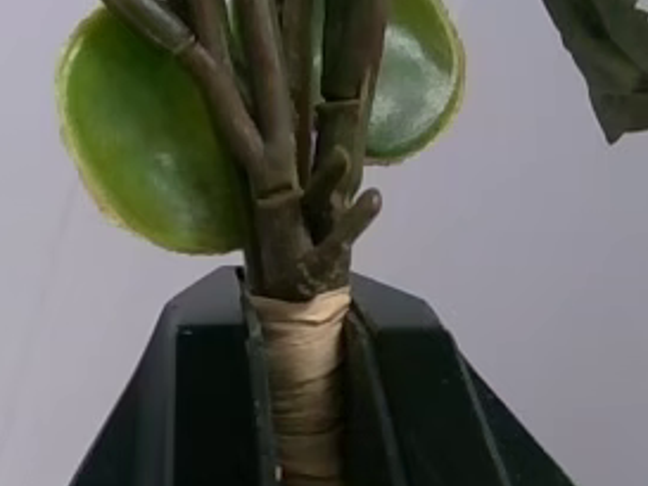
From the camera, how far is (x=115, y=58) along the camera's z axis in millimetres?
87

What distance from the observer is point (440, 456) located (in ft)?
0.23

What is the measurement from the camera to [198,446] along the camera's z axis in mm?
68

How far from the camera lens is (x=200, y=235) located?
0.09 m

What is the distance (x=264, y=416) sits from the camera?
0.07 metres

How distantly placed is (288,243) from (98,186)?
0.02 m

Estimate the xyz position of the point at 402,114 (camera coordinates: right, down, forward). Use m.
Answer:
(0.008, -0.013, 0.097)

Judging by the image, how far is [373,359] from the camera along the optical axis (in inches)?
3.16

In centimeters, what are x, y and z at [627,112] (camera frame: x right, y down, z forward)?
(3.3, -1.4, 10.9)

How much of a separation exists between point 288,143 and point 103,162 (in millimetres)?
18

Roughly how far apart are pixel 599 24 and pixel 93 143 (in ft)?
0.20

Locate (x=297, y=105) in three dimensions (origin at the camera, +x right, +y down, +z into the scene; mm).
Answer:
(-3, -12, 85)

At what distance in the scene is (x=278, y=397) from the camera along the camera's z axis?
86 mm

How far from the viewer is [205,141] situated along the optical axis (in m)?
0.09

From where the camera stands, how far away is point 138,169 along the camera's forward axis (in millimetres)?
88
